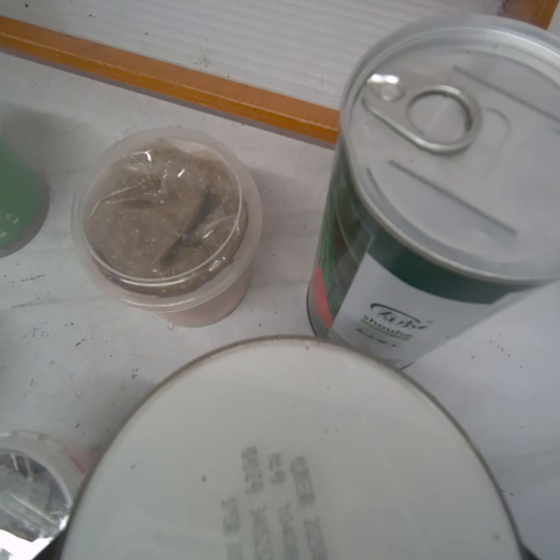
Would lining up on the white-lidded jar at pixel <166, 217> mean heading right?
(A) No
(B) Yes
(A)

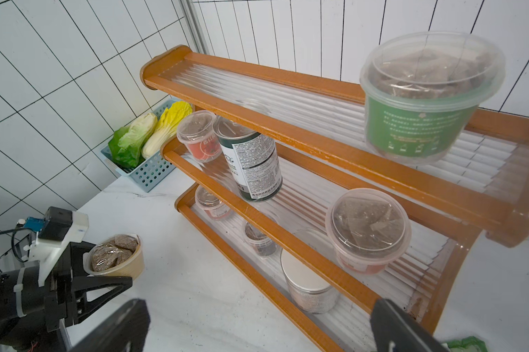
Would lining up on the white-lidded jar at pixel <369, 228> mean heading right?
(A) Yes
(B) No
(A)

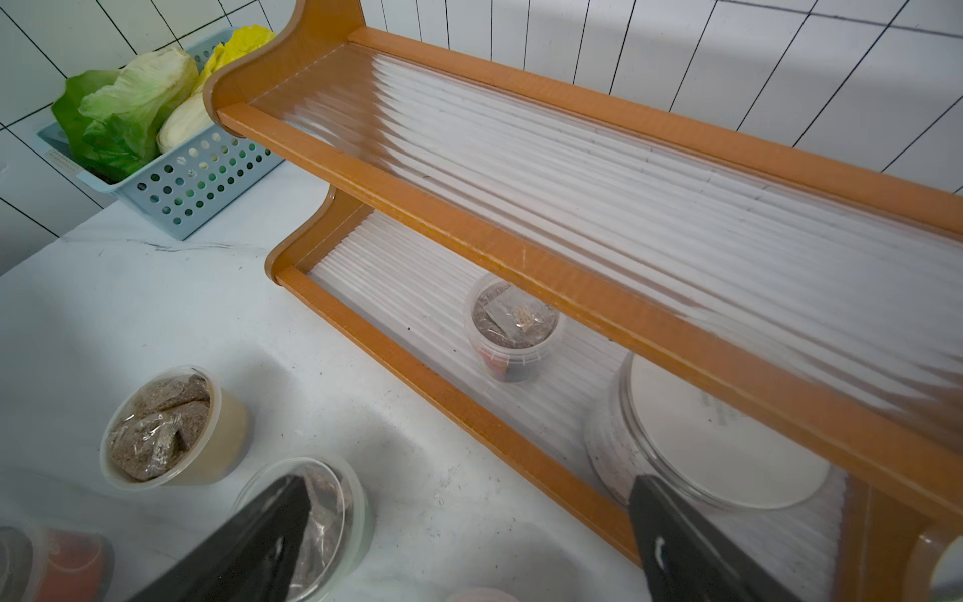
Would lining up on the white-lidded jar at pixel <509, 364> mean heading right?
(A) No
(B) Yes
(B)

